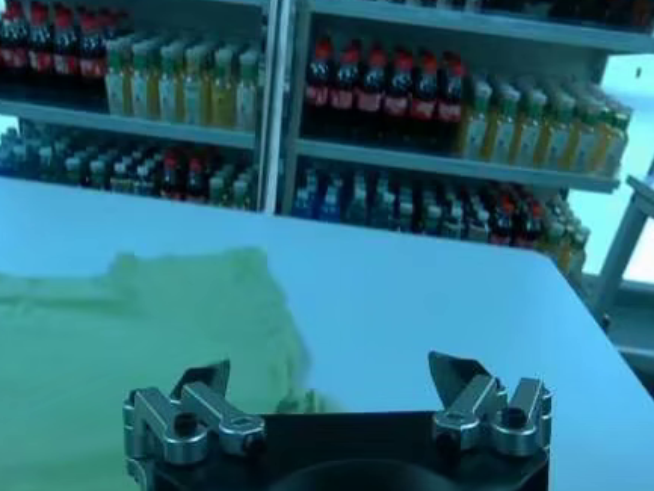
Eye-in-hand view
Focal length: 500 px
shirt position in the image: (30, 370)
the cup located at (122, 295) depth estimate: not in the image
depth of pixel (567, 145): 1.334 m
